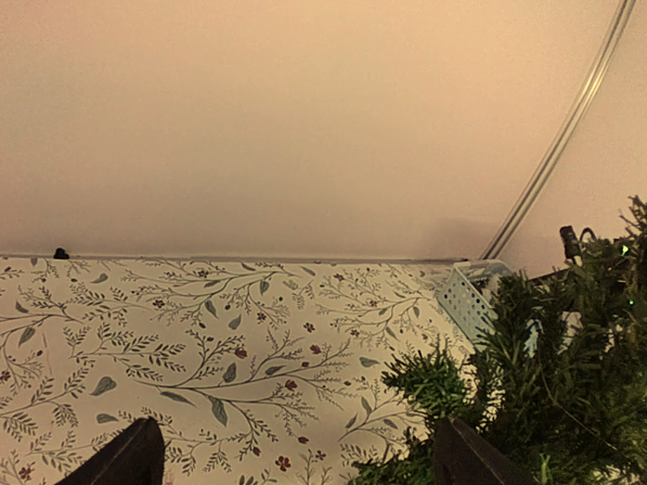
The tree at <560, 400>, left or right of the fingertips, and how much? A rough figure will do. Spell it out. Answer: fifteen centimetres to the right
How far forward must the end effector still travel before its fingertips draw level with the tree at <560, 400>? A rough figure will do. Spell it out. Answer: five centimetres
